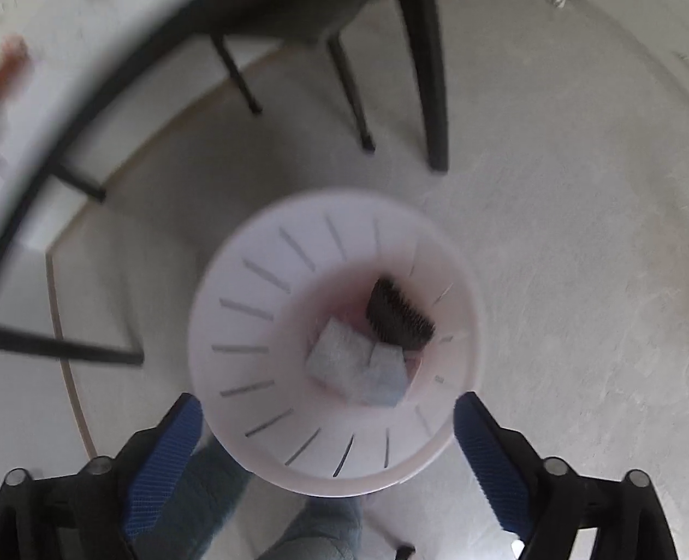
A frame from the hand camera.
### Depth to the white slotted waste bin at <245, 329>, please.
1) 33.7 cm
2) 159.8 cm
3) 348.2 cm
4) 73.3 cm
1) 33.7 cm

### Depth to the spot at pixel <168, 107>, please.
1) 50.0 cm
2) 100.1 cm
2) 100.1 cm

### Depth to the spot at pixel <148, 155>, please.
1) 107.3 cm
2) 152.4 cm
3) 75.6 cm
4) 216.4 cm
1) 107.3 cm

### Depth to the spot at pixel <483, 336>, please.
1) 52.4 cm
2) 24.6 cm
2) 24.6 cm

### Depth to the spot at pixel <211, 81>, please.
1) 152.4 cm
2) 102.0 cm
2) 102.0 cm

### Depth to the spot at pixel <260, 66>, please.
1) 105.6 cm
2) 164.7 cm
1) 105.6 cm

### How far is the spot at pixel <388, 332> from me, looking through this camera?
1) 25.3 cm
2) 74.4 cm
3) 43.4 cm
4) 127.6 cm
3) 43.4 cm

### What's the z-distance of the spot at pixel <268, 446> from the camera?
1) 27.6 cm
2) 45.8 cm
1) 27.6 cm

